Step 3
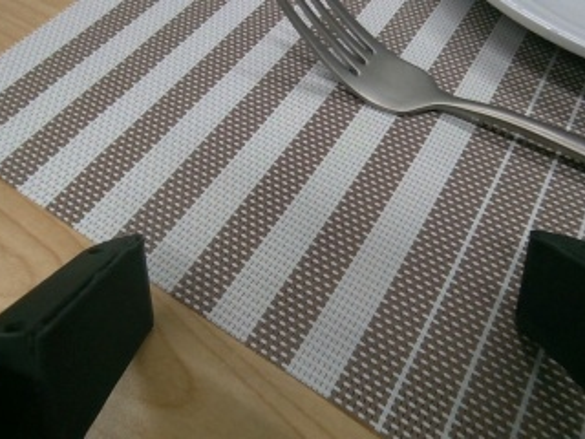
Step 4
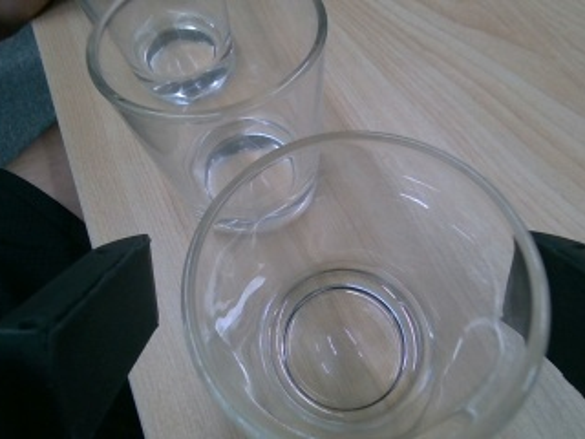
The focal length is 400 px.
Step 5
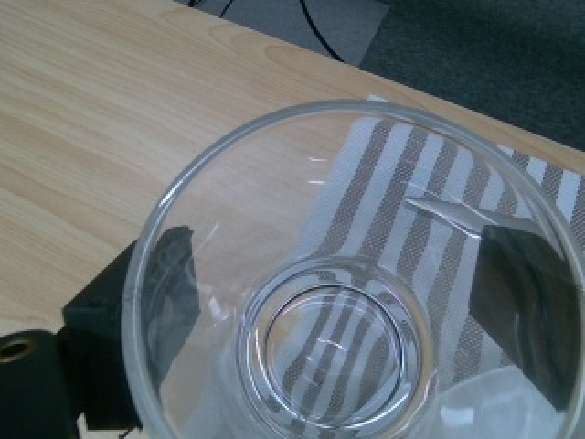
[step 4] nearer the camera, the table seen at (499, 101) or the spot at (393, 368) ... spot at (393, 368)
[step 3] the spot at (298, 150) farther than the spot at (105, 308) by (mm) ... 52
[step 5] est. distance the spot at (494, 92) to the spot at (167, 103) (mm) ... 1083
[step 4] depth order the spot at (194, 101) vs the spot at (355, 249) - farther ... spot at (194, 101)
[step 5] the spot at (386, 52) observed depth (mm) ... 1146
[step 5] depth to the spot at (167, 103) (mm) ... 284
